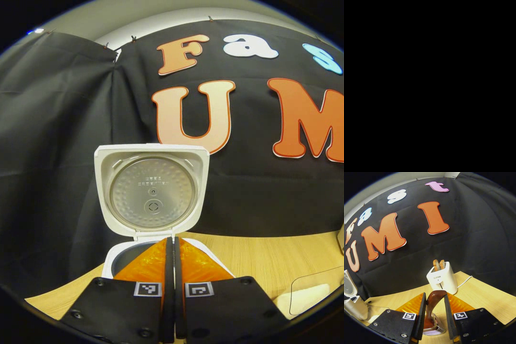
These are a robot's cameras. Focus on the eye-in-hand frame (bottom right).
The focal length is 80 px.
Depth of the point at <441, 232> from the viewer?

Approximately 50.2 centimeters.

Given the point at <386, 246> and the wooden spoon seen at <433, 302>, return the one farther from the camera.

The point at <386, 246>.

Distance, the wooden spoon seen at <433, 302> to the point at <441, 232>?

Approximately 48.9 centimeters.

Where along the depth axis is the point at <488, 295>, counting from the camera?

Approximately 22.1 centimeters.

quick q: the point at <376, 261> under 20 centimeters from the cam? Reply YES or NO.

NO.

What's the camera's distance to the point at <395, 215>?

Approximately 43.5 centimeters.

